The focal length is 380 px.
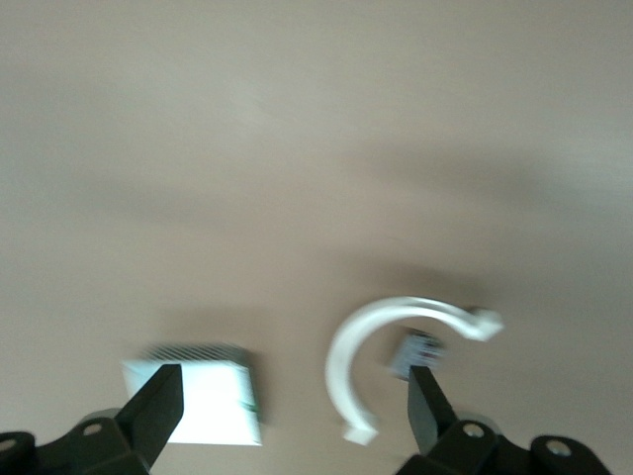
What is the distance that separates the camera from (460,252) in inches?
14.33

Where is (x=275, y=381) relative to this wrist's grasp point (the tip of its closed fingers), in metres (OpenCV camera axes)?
(-0.040, 0.095, 0.267)

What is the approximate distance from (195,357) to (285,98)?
27.9cm

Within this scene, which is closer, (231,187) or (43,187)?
(231,187)

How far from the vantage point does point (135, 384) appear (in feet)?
1.363

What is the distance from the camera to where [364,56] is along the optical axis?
0.333 m

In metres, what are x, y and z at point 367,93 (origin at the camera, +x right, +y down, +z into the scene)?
(0.043, -0.132, 0.341)

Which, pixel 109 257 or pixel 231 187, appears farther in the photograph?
pixel 109 257

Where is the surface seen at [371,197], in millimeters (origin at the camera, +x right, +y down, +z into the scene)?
(49, -42, 364)

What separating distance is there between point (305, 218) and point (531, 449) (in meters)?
0.299

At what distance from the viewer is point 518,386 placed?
0.389m

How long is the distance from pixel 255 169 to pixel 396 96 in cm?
14.7

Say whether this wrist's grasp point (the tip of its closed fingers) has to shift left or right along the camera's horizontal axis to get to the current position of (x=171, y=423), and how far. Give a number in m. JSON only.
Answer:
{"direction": "left", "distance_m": 0.044}

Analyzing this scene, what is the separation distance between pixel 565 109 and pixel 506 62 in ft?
0.207

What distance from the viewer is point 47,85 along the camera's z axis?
15.07 inches

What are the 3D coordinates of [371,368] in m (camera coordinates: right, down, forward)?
(0.055, 0.136, 0.409)

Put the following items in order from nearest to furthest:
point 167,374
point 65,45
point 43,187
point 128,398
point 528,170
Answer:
point 167,374 → point 528,170 → point 65,45 → point 43,187 → point 128,398

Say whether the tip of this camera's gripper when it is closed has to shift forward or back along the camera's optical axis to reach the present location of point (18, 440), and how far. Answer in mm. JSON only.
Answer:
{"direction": "back", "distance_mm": 66}

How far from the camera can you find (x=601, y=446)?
0.392 metres

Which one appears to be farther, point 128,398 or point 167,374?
point 128,398

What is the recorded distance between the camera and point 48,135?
39.6 centimetres

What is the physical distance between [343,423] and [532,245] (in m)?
0.275

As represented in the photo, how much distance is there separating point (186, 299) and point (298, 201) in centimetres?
16.9

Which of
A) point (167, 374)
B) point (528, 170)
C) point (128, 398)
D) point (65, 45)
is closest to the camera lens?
point (167, 374)

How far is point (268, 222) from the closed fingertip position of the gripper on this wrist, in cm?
23.9

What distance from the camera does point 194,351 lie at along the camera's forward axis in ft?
1.371

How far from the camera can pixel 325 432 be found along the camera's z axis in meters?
0.439
